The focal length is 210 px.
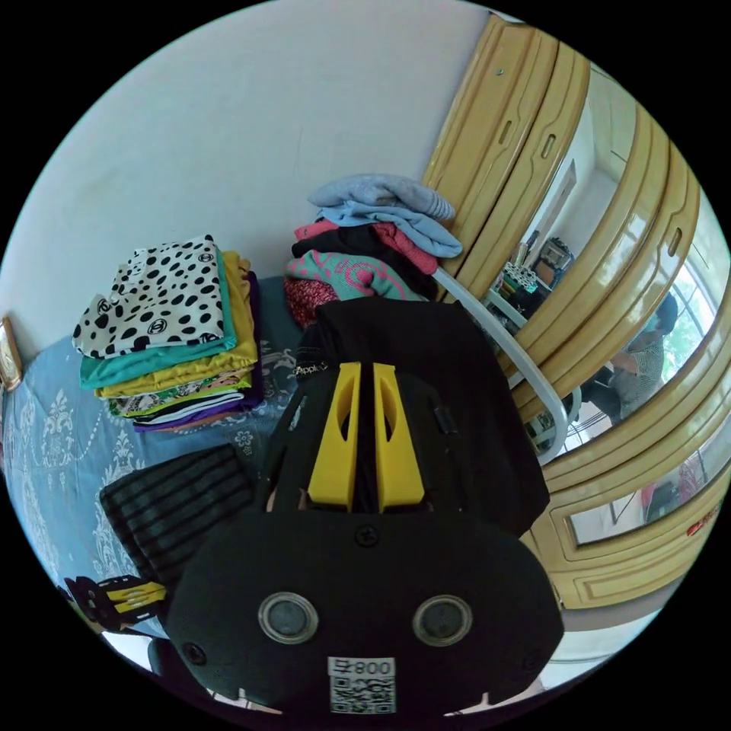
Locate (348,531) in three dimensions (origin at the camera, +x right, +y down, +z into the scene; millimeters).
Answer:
(-5, 41, 46)

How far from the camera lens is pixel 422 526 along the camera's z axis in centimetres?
4.7

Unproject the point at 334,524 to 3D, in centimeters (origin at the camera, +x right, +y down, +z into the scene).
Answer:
(-0.9, 4.0, 4.8)

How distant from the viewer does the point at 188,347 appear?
0.26 m

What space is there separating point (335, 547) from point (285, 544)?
1.3cm

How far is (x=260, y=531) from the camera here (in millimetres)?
43

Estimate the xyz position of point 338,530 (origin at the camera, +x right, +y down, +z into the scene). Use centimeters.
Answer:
(-0.8, 4.1, 4.6)

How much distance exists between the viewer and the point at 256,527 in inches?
1.74

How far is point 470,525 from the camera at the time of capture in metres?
0.05

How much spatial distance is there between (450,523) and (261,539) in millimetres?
51

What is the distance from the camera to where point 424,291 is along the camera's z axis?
605 mm

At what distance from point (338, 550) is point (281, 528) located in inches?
0.64

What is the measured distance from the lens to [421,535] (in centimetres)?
4.5

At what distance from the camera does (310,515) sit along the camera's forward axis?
0.160 ft

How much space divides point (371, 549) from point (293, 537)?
0.02 metres

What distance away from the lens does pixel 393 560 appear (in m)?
0.04
